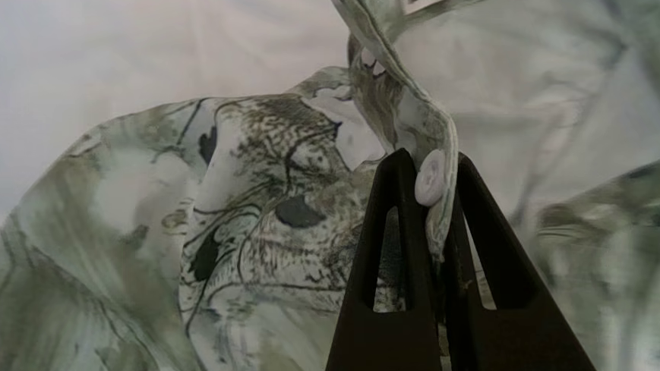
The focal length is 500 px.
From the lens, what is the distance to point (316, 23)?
0.281 m

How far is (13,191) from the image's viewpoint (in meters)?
0.257

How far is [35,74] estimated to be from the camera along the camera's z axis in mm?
274

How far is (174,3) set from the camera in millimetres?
281

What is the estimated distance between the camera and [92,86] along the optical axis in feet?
0.892

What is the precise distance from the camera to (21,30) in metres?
0.277

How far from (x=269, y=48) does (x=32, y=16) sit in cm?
12.6

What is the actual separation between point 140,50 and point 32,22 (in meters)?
0.058

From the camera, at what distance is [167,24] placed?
0.913 feet

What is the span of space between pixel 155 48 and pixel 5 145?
0.292 feet

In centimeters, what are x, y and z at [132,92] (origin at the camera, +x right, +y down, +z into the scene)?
(-10.3, -4.9, 27.0)

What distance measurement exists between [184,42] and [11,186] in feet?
0.368

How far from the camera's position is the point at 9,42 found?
27.6cm

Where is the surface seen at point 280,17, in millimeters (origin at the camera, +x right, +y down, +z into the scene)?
(-27, -94, 280)
